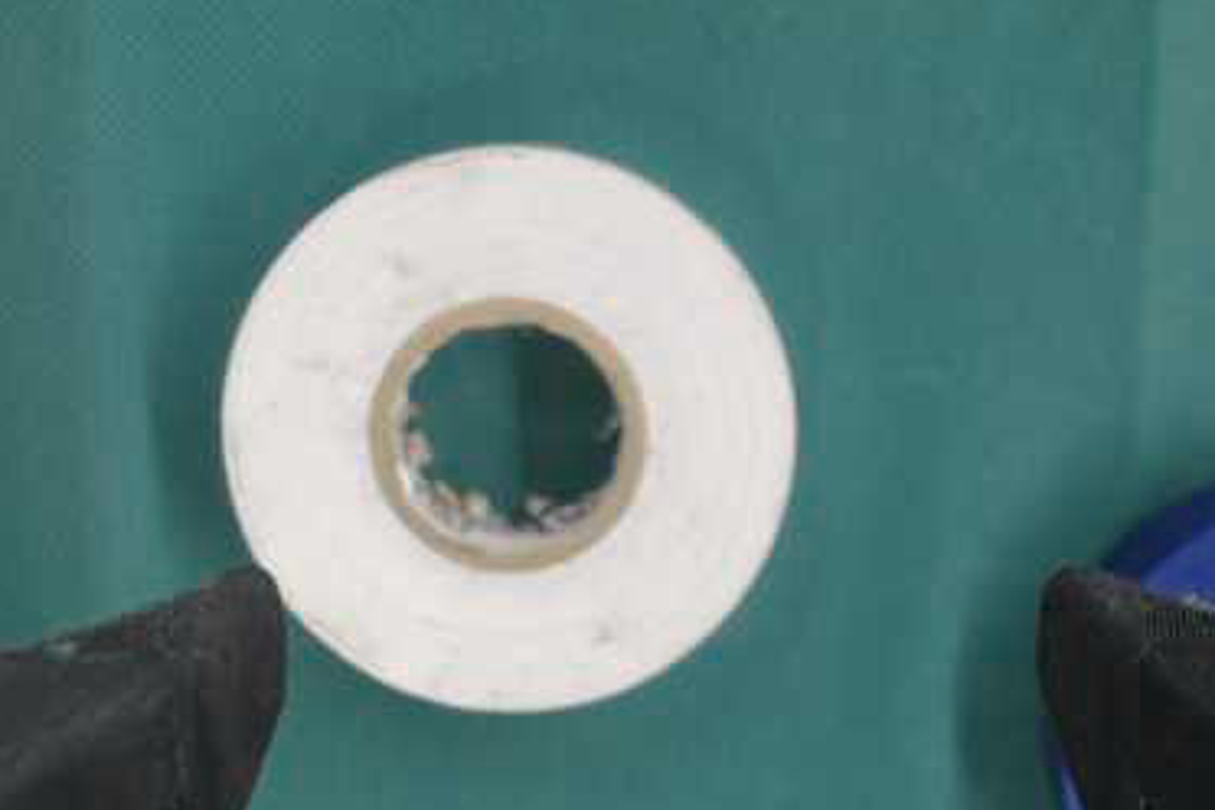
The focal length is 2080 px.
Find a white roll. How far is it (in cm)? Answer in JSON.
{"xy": [468, 609], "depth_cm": 28.3}
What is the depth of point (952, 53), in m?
0.29
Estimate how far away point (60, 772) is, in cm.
11.8
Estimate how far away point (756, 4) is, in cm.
28.5
